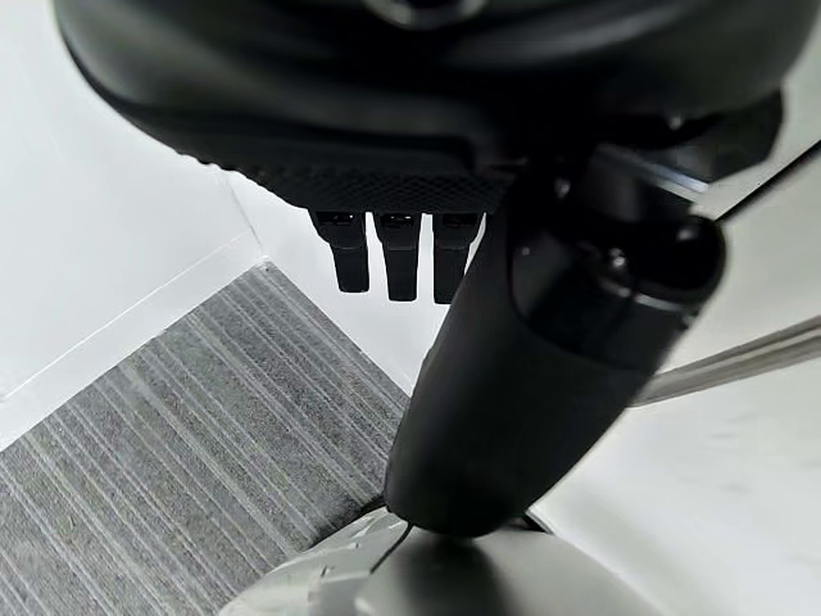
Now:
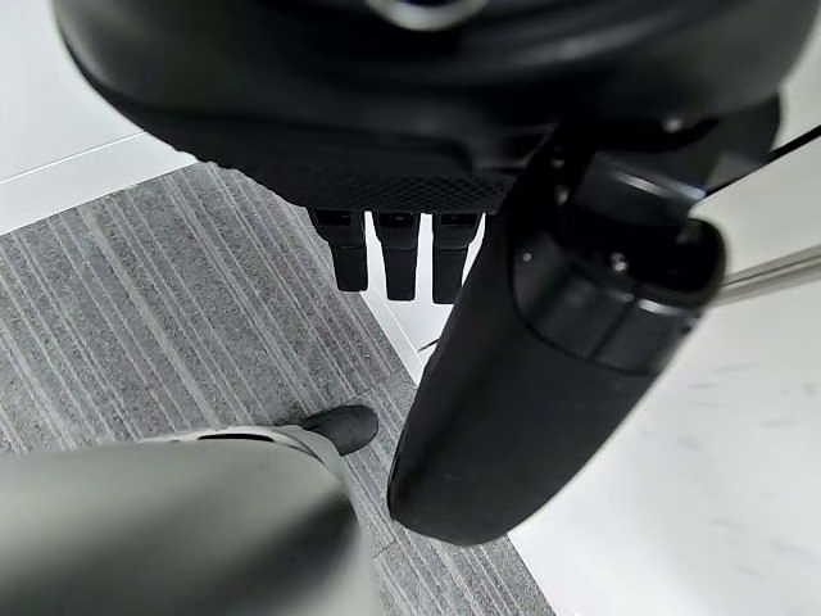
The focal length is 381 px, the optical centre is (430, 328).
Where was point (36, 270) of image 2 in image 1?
[93, 430]
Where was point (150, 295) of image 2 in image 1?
[195, 427]
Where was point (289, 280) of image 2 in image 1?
[315, 377]
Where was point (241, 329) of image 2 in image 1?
[282, 436]
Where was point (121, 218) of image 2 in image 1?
[157, 364]
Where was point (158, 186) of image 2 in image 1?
[183, 326]
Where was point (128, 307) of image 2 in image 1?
[178, 443]
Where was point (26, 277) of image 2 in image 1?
[85, 440]
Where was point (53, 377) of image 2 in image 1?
[123, 528]
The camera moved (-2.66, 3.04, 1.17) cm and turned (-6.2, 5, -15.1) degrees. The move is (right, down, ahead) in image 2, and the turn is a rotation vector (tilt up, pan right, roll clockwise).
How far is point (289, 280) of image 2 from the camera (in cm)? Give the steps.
Match in image 1: (315, 377)
Lens distortion: small
Without the rotation = (315, 377) rotated by (6.2, -5, 15.1) degrees = (275, 300)
Disparity in y = 300 - 280 = 20 px
Pixels from centre = 300 - 328 = -28 px
Depth = (focal length × move down - pixels from centre × move ahead) / disparity = (381 × 3.04 - (-28) × 1.17) / 20 = (1158.24 - (-32.76)) / 20 = 1191 / 20 = 59.5 cm
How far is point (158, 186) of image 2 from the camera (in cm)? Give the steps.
Match in image 1: (183, 326)
Lens distortion: small
Without the rotation = (183, 326) rotated by (6.2, -5, 15.1) degrees = (144, 209)
Disparity in y = 209 - 186 = 23 px
Pixels from centre = 209 - 328 = -119 px
Depth = (focal length × move down - pixels from centre × move ahead) / disparity = (381 × 3.04 - (-119) × 1.17) / 23 = (1158.24 - (-139.23)) / 23 = 1297.47 / 23 = 56.4 cm
